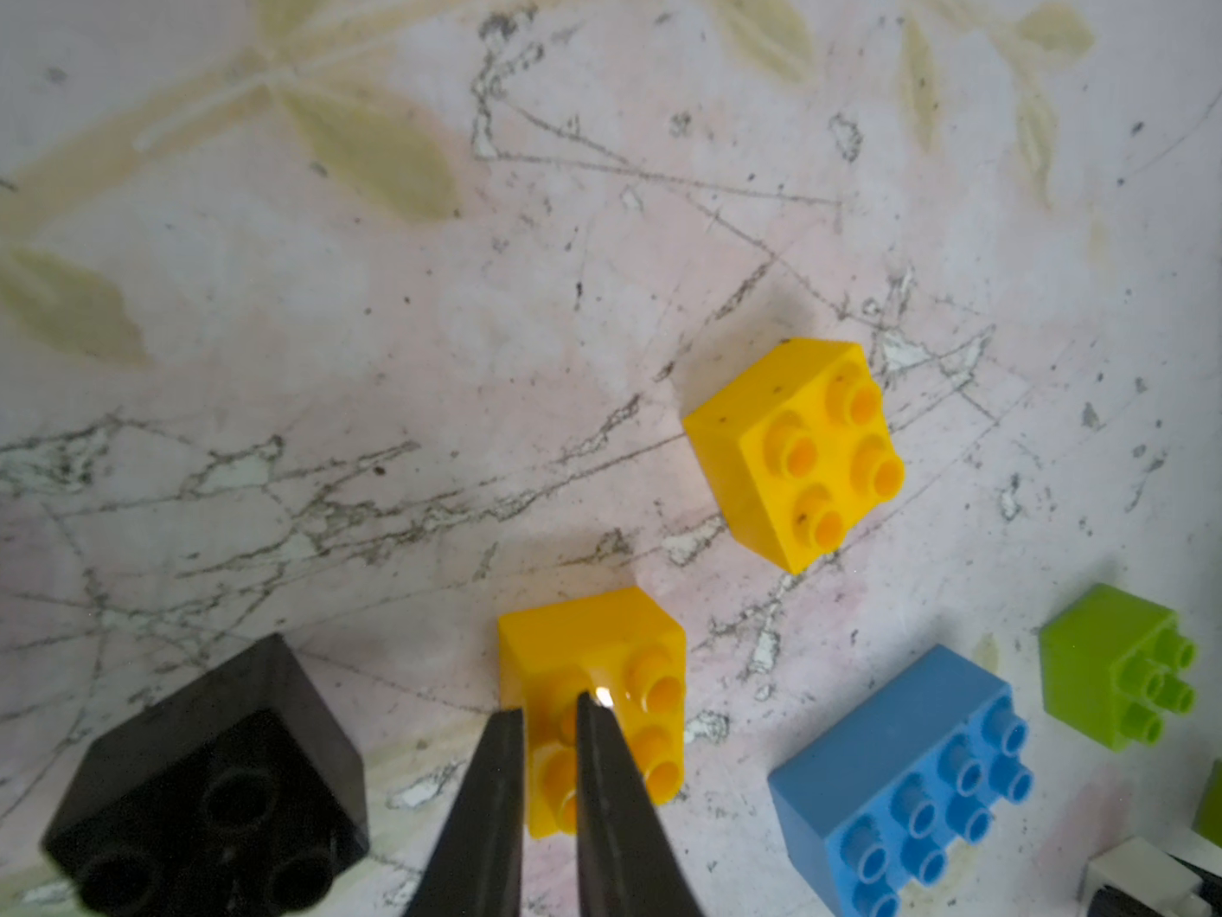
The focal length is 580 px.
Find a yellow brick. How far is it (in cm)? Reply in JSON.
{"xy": [790, 438], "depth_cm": 10.3}
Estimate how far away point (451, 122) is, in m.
0.10
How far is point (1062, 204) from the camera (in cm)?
15.2
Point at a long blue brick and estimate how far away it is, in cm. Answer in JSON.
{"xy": [900, 780], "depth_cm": 13.8}
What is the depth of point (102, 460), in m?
0.09
